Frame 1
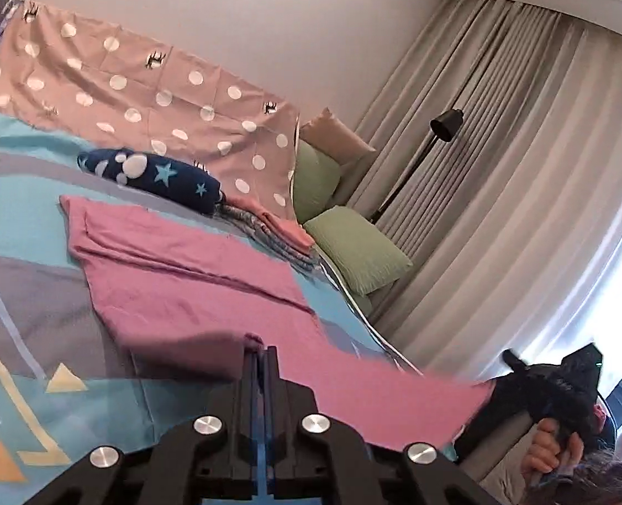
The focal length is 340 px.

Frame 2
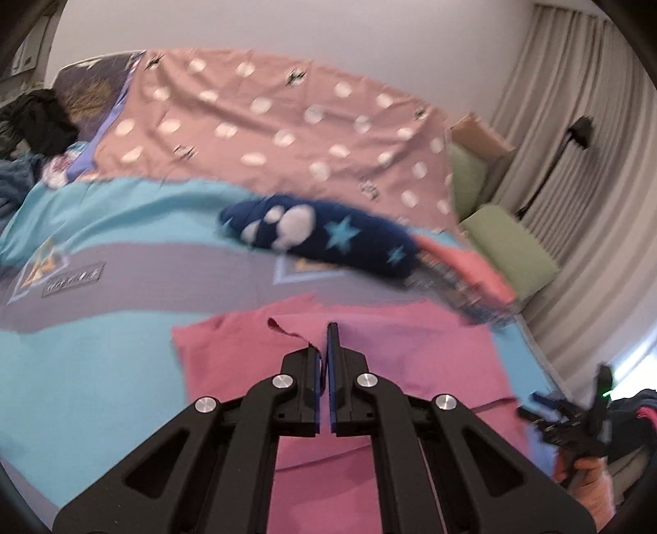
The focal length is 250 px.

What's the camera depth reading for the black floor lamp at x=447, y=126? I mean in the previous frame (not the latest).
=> Depth: 1.35 m.
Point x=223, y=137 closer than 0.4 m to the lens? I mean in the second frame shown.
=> Nope.
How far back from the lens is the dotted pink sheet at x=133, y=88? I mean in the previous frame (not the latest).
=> 1.05 m or so.
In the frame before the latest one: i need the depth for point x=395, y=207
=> 1.70 m from the camera.
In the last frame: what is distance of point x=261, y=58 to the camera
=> Approximately 0.70 m.
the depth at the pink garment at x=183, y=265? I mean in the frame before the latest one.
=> Close to 0.48 m.
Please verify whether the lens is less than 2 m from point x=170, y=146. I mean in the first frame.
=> Yep.
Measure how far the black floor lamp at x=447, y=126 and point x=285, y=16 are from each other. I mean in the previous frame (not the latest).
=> Estimated: 0.93 m.
